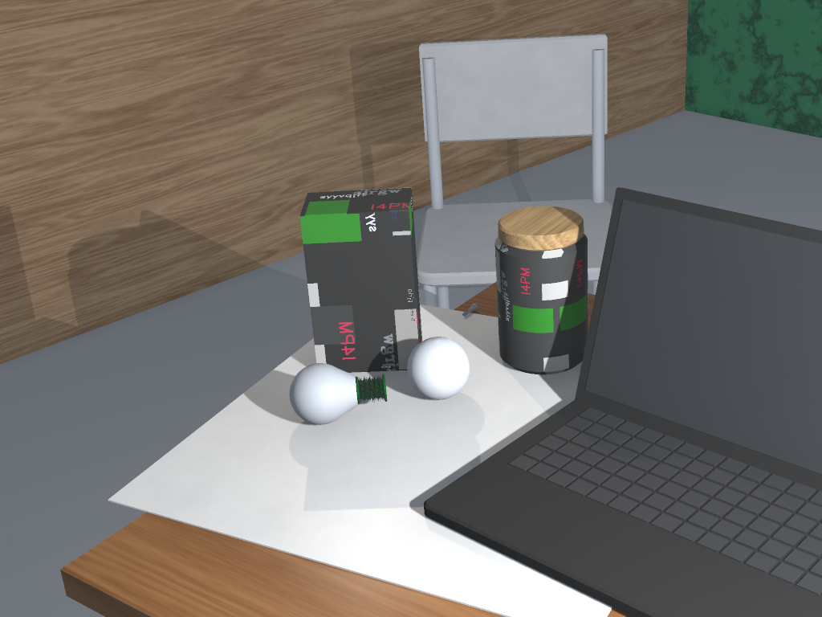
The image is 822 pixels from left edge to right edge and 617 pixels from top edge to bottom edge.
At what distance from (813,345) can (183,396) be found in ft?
7.68

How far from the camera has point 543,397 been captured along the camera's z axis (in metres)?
1.08

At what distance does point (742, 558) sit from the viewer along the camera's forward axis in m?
0.83

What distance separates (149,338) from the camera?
338.6 cm

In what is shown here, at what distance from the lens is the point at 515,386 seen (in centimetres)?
110.5

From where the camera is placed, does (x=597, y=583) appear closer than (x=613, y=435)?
Yes

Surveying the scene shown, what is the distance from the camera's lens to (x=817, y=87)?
4.53 m

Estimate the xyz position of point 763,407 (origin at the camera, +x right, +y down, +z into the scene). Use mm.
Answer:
(275, 77, 936)

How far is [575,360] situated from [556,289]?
80 millimetres

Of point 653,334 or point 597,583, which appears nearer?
point 597,583

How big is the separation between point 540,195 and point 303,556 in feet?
11.22

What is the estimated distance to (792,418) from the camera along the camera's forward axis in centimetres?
92.1

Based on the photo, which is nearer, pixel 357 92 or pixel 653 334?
pixel 653 334

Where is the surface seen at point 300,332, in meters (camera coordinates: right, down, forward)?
(-0.308, 0.066, 3.358)

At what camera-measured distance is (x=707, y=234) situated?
0.96 meters

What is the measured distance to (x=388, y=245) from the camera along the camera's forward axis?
1.09 m

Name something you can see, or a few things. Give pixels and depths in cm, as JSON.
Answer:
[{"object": "ball", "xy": [438, 368], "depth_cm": 105.7}, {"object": "bulb", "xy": [331, 393], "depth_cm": 103.6}]

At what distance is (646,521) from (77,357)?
2659 mm
